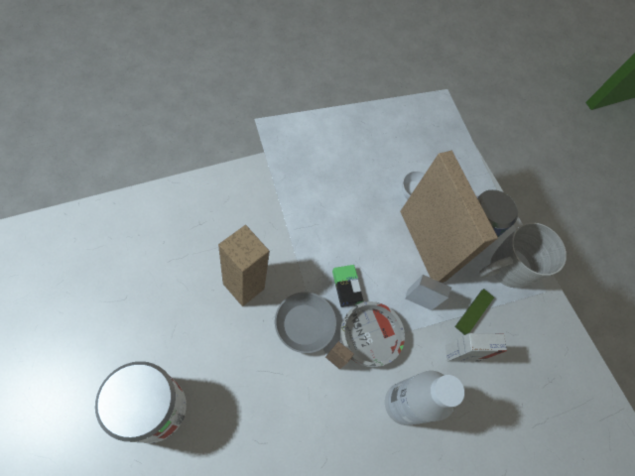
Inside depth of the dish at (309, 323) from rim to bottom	0.6 in
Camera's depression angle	65°
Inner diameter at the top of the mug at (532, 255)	2.8 in
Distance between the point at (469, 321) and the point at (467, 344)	3.2 in
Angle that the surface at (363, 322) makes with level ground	0°
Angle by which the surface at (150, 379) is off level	0°
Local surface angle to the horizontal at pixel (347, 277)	0°
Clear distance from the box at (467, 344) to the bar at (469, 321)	0.5 in
